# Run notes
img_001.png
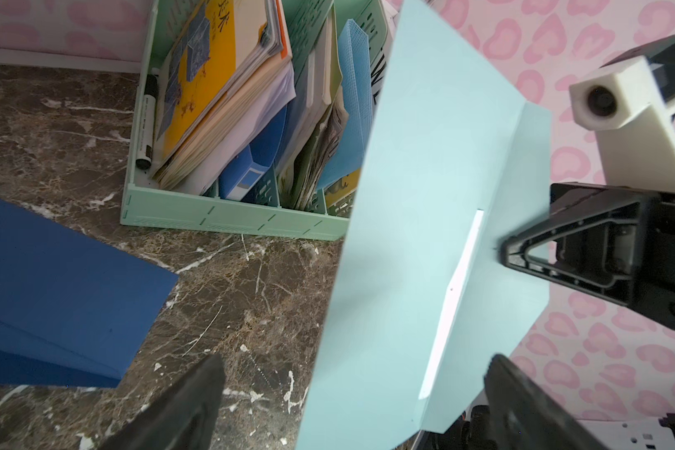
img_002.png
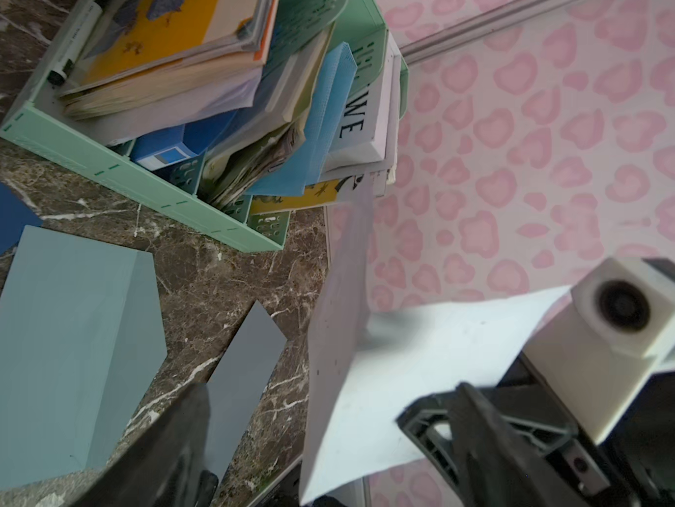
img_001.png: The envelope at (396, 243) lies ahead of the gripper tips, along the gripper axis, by 4 centimeters.
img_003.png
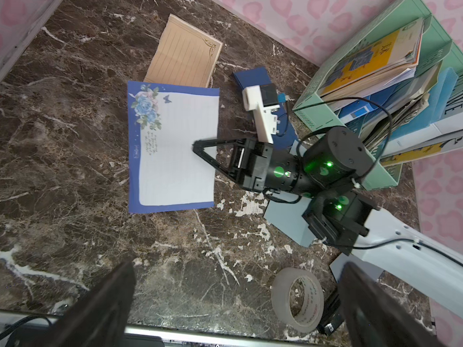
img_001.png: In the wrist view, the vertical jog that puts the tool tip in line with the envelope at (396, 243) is 2 centimeters up.
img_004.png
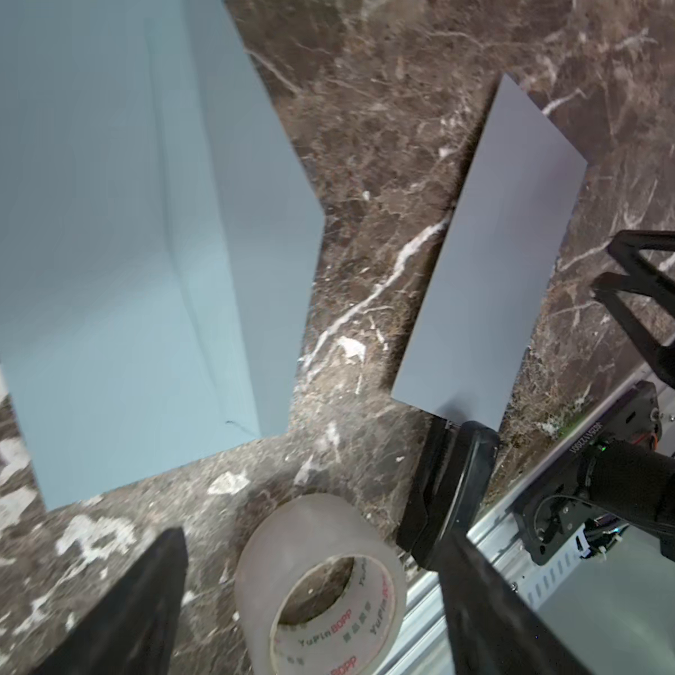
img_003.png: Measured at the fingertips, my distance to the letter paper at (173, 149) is 25 centimeters.
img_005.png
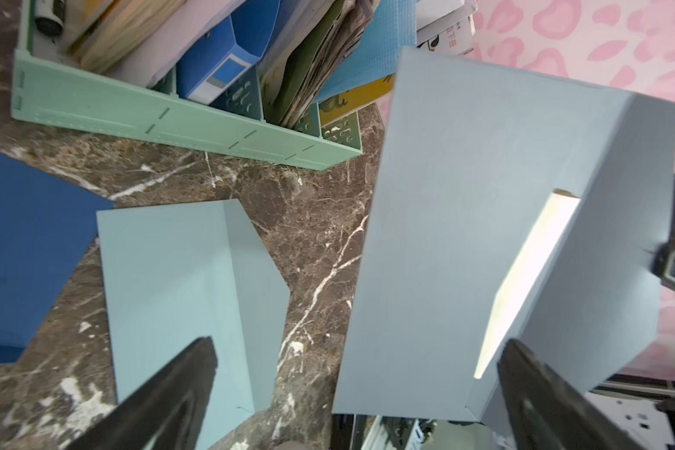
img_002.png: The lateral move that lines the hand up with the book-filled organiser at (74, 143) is 24 centimeters left.
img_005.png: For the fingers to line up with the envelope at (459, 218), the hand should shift 5 centimeters right.
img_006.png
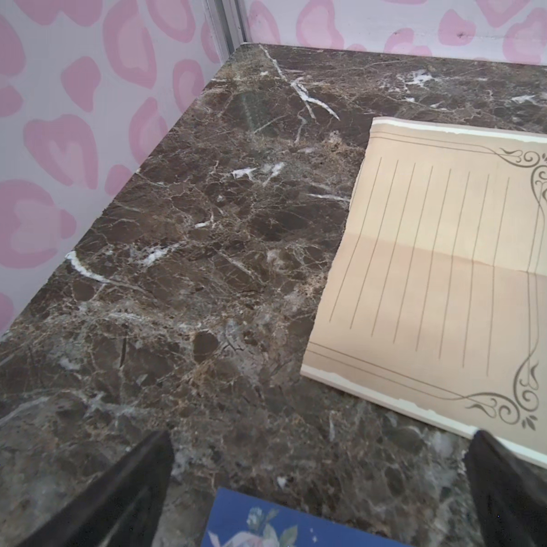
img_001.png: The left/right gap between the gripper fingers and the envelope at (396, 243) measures 2 centimeters right.
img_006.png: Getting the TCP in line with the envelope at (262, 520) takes 2 centimeters left and 6 centimeters down.
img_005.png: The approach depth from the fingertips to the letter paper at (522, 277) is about 5 centimeters.
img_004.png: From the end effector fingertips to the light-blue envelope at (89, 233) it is 17 centimeters.
